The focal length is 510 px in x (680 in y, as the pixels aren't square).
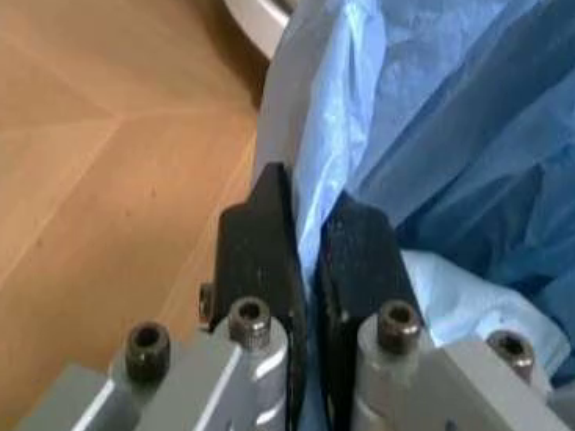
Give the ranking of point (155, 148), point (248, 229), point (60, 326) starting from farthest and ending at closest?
point (155, 148) → point (60, 326) → point (248, 229)

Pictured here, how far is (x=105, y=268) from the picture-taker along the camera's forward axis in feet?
1.624

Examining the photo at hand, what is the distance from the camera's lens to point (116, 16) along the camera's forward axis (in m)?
0.656

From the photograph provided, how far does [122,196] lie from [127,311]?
10.3cm

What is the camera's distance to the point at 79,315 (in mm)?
467

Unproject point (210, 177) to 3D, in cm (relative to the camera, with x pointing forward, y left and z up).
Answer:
(58.4, 9.0, 3.3)

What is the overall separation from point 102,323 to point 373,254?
0.418 m

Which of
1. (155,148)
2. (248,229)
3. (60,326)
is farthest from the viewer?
(155,148)

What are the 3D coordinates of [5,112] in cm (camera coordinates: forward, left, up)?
(53.8, 31.4, 8.6)

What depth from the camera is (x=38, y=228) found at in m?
0.491

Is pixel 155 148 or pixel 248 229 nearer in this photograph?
pixel 248 229

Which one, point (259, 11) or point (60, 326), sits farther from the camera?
point (259, 11)

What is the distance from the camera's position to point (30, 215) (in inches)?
19.46

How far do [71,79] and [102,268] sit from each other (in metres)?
0.201

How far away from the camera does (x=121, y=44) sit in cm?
63.5

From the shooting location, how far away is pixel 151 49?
64.7 cm

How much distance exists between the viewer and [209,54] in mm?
675

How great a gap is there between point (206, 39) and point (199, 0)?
0.207ft

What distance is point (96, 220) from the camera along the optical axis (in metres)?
0.514

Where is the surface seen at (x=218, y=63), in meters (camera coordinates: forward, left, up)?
(0.672, 0.093, 0.153)

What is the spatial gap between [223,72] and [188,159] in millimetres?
126

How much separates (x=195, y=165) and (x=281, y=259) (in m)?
0.498
